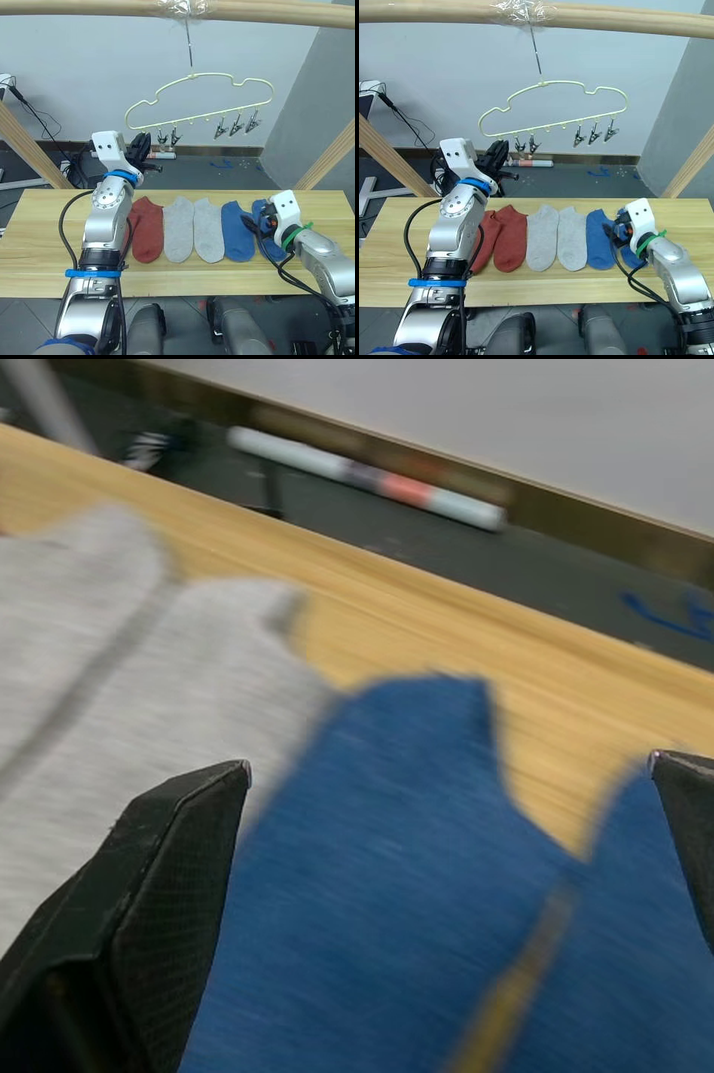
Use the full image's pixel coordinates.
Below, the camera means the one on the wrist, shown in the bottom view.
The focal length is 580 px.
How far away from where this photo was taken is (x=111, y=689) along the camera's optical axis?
0.749ft

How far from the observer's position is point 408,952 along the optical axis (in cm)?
16.5

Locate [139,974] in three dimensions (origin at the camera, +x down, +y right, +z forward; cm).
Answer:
(2.8, -2.4, 6.5)

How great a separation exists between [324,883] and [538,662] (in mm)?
109

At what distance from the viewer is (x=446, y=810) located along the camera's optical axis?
186mm

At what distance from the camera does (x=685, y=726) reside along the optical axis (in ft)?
0.62

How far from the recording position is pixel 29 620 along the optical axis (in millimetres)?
244

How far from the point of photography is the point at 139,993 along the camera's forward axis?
0.215 ft

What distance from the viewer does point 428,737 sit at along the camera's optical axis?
0.20m

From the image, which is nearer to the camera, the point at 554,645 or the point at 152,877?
the point at 152,877

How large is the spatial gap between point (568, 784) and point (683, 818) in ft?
0.31

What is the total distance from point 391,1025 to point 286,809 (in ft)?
0.24

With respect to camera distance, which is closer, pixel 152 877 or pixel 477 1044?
pixel 152 877

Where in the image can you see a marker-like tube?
(366,475)

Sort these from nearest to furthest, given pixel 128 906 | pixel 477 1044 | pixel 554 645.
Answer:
pixel 128 906, pixel 477 1044, pixel 554 645

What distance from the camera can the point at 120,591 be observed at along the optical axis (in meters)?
0.25

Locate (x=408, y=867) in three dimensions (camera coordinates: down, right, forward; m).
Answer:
(0.047, 0.016, 0.178)

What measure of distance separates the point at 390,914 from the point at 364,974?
0.70 inches
